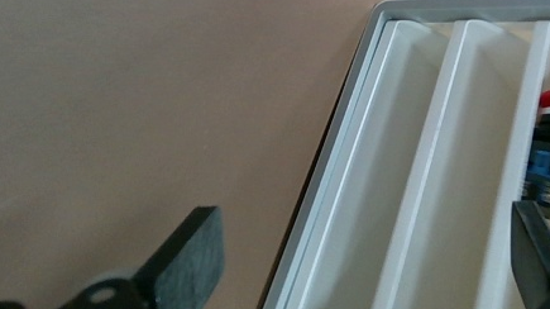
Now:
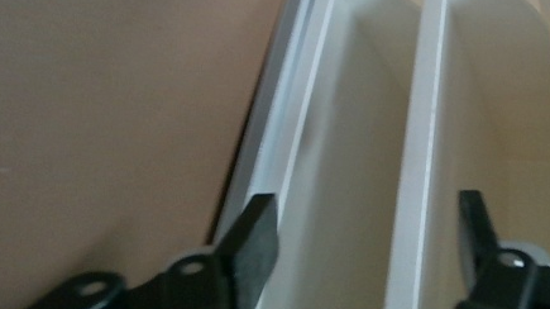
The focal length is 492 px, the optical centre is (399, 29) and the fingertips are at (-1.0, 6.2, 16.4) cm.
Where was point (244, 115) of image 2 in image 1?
[322, 137]
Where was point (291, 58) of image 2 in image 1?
[361, 82]
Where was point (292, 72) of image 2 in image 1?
[357, 98]
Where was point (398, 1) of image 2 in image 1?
[442, 39]
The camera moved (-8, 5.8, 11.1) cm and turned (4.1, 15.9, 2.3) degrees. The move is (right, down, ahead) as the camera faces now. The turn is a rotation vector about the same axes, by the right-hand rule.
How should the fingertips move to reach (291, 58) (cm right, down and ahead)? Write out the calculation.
Match in image 1: (361, 82)
Lens distortion: small
Corrected for the turn = (361, 82) rotated by (-4.1, -15.9, -2.3) degrees = (219, 127)
Disparity in x = 219 - 291 = -72 px
Pixels from centre = 219 - 399 = -180 px
Depth = (focal length * move right - pixels from centre * move ahead) / disparity = (492 * (-8) - (-180) * 11.1) / (-72) = (-3936 - (-1998)) / (-72) = -1938 / (-72) = 26.9 cm
Right of the camera = (x - centre x) * depth / focal length = (291 - 399) * 26.9 / 492 = -5.9 cm
Down from the camera = (y - centre y) * depth / focal length = (58 - 29) * 26.9 / 492 = 1.6 cm
From the fingertips = (right, down, depth) - fingertips = (-5.9, 1.6, 26.9) - (-1.0, 6.2, 16.4) = (-4.9, -4.6, 10.5) cm
Would the fingertips close on that exact spot? no
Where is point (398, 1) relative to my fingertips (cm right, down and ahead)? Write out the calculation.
Match in image 1: (442, 39)
Lens distortion: small
Corrected for the turn = (442, 39) rotated by (-4.1, -15.9, -2.3) degrees = (305, 76)
Disparity in x = 305 - 398 = -93 px
Pixels from centre = 305 - 399 = -94 px
Depth = (focal length * move right - pixels from centre * move ahead) / disparity = (492 * (-8) - (-94) * 11.1) / (-93) = (-3936 - (-1043.4)) / (-93) = -2892.6 / (-93) = 31.1 cm
Right of the camera = (x - centre x) * depth / focal length = (398 - 399) * 31.1 / 492 = -0.1 cm
Down from the camera = (y - centre y) * depth / focal length = (1 - 29) * 31.1 / 492 = -1.8 cm
From the fingertips = (right, down, depth) - fingertips = (-0.1, -1.8, 31.1) - (-1.0, 6.2, 16.4) = (0.9, -8.0, 14.7) cm
Would the fingertips close on that exact spot? no
